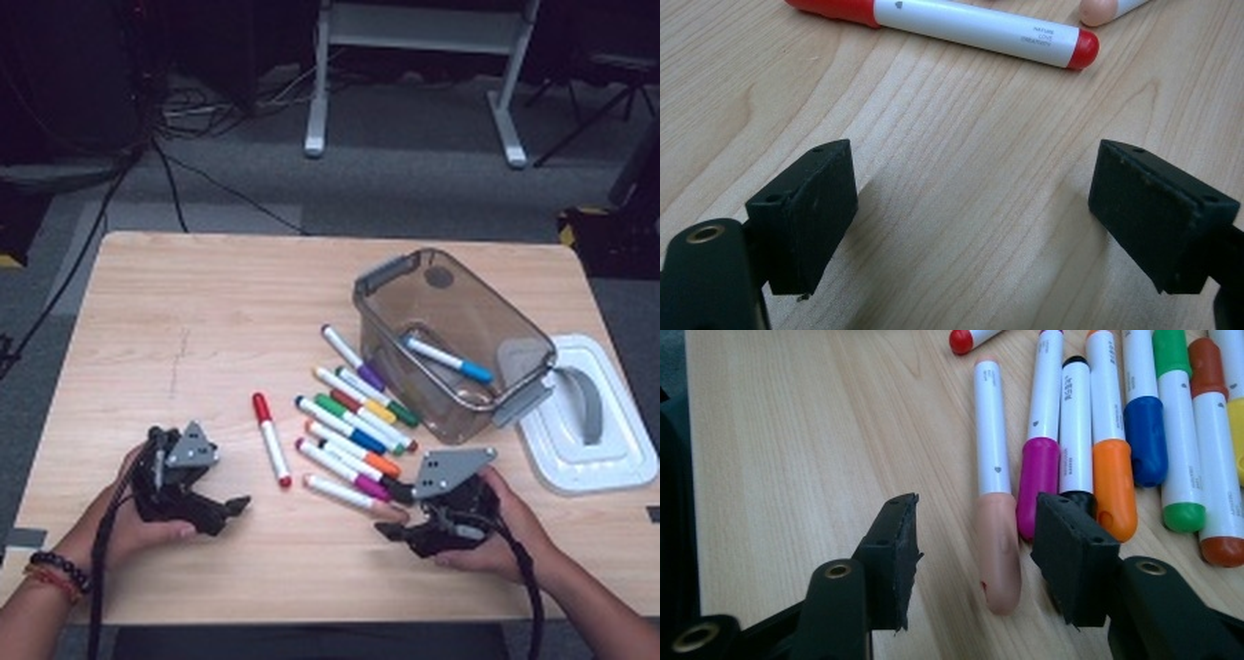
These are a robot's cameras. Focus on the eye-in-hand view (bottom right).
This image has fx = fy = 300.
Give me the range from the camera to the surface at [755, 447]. 15.5 centimeters
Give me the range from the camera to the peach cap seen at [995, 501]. 12.7 centimeters
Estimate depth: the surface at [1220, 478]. 13.2 centimeters
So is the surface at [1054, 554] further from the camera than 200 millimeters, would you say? no
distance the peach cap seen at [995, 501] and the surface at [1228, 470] 10.6 centimeters
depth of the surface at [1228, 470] 13.3 centimeters
